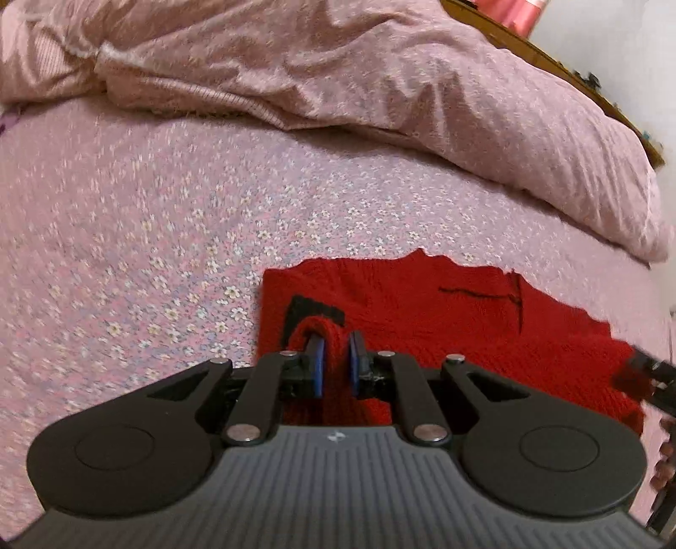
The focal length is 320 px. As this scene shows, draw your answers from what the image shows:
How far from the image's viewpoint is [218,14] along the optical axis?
0.275 meters

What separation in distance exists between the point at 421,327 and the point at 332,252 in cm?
10.6

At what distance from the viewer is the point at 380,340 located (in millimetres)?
214

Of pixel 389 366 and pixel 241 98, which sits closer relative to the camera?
pixel 389 366

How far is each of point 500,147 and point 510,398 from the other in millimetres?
437

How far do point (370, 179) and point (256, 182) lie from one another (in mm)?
137

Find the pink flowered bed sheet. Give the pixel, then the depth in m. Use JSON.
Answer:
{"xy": [169, 236], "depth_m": 0.251}

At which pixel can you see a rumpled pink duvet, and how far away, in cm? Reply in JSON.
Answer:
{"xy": [380, 84], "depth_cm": 34.2}

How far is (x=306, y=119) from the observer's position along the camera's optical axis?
37.5 centimetres

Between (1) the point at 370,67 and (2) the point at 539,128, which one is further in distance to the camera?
(2) the point at 539,128

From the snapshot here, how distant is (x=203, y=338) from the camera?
0.209 m

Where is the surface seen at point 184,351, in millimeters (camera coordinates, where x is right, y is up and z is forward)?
(-108, -60, 198)

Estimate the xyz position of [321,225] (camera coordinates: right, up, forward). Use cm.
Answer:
(-1.7, 4.0, 31.1)

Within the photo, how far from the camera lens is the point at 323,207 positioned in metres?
0.326

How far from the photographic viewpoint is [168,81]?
0.305m

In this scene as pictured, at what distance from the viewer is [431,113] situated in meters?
0.375

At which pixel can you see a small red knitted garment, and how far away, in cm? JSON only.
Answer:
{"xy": [443, 313], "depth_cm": 27.7}

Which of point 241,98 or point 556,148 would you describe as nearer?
point 241,98

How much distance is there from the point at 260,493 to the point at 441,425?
4.1 centimetres

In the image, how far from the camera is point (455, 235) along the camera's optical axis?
36.0cm
